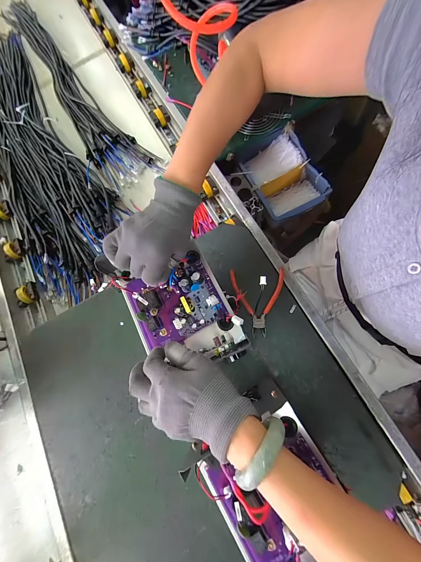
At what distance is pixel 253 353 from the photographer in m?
0.465

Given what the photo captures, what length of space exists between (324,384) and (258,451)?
0.938ft

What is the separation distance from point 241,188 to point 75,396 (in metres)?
0.620

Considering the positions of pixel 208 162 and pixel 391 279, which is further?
pixel 208 162

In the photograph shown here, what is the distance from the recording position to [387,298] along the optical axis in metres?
0.259

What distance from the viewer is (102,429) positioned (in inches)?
18.47

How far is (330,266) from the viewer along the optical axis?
531 millimetres

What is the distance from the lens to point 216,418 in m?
0.227

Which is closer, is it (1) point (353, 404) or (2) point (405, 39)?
(2) point (405, 39)

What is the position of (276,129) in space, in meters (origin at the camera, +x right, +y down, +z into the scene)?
(0.173, -0.395, 0.606)

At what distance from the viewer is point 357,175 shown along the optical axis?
1001 mm

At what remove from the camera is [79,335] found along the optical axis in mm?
523

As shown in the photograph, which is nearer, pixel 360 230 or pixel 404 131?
pixel 404 131

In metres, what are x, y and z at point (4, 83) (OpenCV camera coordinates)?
(-0.761, -0.730, 0.855)

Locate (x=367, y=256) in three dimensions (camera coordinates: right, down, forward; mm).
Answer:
(183, -29, 269)

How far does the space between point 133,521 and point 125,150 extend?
91.1 centimetres

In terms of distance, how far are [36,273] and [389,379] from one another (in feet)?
2.988

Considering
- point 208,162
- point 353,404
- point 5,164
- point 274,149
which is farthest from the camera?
point 5,164

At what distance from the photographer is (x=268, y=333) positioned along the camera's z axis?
1.533 feet

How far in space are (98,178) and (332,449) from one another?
0.890 metres

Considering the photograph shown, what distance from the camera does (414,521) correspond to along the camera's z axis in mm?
411

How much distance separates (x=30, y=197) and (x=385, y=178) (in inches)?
34.69

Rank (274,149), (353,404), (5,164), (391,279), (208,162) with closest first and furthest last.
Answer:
(391,279) < (208,162) < (353,404) < (274,149) < (5,164)
